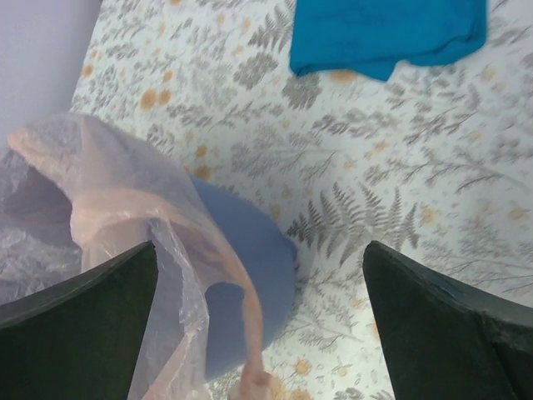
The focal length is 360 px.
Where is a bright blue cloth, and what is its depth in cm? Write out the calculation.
Position in the image: (355, 35)
Edges: (292, 40), (485, 40)
Apparent span = 485 - 292 = 193 px
Actual span ≈ 22.6 cm
Depth = focal length × actual span / apparent span = 360 × 22.6 / 193 = 42.2 cm
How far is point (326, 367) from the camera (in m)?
0.405
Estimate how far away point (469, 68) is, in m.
0.386
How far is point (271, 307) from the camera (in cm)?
36.8
